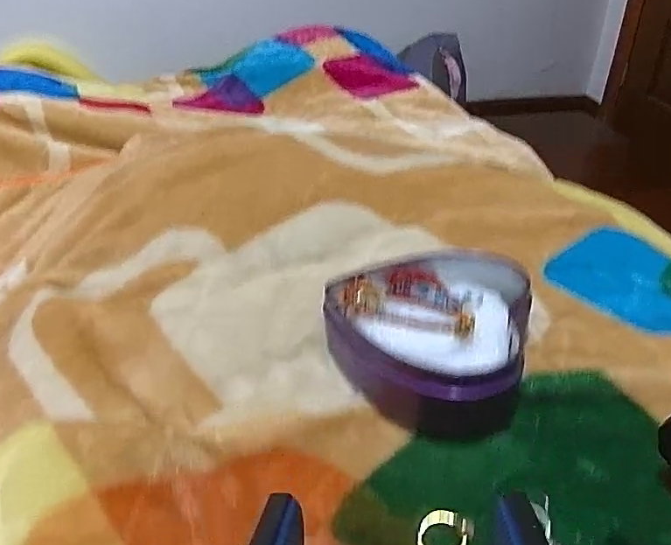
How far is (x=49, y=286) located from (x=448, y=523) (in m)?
0.261

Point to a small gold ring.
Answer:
(443,540)

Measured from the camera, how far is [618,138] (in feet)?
6.512

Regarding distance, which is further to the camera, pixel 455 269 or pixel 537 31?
pixel 537 31

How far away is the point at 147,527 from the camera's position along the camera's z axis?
0.539 feet

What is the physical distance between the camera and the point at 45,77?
25.28 inches

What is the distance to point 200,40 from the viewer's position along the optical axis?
137.9 centimetres

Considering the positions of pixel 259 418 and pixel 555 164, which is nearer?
pixel 259 418

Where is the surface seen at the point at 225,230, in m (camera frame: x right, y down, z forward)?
(-0.069, -0.027, 0.332)

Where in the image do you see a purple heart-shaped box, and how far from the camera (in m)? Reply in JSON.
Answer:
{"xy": [430, 334], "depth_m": 0.233}

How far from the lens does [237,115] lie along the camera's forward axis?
28.68 inches

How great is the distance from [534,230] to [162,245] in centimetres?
23.9

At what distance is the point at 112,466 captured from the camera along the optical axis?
0.181m

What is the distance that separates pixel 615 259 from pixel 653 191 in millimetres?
1662

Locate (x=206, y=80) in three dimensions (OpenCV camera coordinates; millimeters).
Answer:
(-202, -303, 785)

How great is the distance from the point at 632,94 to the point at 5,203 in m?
2.183

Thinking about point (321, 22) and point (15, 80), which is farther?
point (321, 22)

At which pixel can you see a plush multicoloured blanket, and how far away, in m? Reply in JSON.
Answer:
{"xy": [137, 352], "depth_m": 0.260}

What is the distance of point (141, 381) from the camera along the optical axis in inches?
9.79

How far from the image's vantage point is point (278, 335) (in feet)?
0.905
